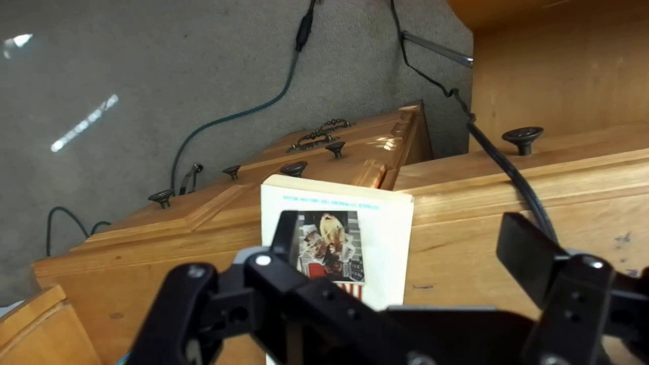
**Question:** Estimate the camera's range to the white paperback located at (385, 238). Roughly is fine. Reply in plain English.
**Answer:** The z-distance from the camera to the white paperback located at (385, 238) is 25 cm.

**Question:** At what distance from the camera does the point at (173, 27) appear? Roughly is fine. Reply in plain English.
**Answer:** The camera is separated from the point at (173, 27) by 110 cm.

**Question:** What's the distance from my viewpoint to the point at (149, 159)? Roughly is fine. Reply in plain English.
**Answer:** Seen from the camera, the point at (149, 159) lies at a depth of 130 cm.

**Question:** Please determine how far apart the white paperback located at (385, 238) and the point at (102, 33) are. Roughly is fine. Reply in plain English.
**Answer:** The vector from the white paperback located at (385, 238) to the point at (102, 33) has a length of 131 cm.

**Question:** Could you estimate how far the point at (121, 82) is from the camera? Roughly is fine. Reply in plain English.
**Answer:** Looking through the camera, the point at (121, 82) is about 122 cm away.

